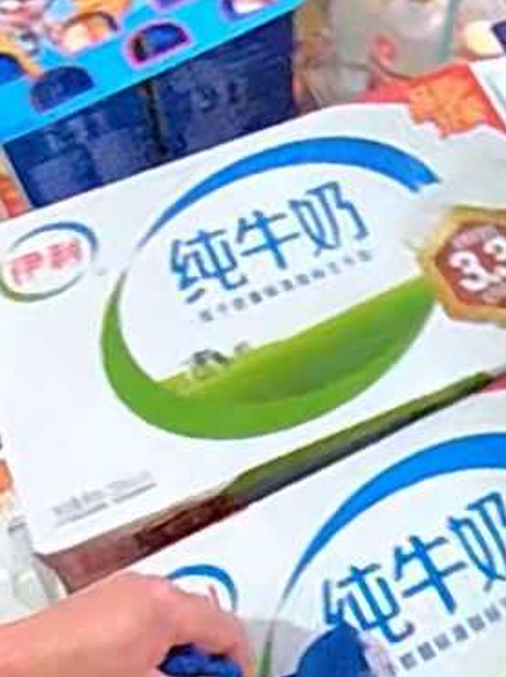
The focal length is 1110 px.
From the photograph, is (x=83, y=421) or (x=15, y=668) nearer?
(x=15, y=668)

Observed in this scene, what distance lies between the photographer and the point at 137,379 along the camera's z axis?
617mm

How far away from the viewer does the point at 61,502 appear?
0.594m

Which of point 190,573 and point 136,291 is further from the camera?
point 136,291

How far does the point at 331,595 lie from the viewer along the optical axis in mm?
572

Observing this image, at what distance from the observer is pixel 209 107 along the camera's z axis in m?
0.975

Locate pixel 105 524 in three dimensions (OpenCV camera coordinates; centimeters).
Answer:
(-7.4, 9.3, 58.1)

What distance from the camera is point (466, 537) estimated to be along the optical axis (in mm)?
586

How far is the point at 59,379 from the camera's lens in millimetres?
617

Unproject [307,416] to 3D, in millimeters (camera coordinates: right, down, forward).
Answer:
(30, 41, 603)

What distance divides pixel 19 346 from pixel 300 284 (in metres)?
0.160

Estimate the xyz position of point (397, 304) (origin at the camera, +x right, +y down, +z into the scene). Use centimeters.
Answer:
(8.2, -1.9, 63.0)

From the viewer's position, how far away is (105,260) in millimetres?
639

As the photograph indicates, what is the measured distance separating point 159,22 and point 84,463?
1.443 ft

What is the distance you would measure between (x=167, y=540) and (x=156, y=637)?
11.4 cm

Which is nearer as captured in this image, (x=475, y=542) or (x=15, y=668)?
(x=15, y=668)

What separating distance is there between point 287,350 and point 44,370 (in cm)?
13.3

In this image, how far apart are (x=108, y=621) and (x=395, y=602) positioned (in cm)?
15.6

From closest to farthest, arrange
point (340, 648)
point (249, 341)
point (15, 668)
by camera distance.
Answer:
1. point (15, 668)
2. point (340, 648)
3. point (249, 341)

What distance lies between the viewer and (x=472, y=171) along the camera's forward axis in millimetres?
664

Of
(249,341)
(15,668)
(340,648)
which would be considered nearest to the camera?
(15,668)

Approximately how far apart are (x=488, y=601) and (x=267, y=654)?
116mm

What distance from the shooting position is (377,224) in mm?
650
